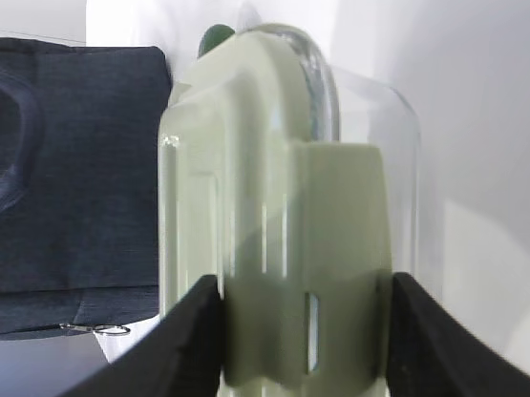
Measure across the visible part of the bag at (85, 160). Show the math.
True span ~ 23.8 cm
Edges: (85, 48), (85, 323)
Apparent span = 323 - 48 = 275 px
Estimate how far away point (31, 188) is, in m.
0.327
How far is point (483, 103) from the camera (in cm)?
15.5
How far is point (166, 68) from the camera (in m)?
0.439
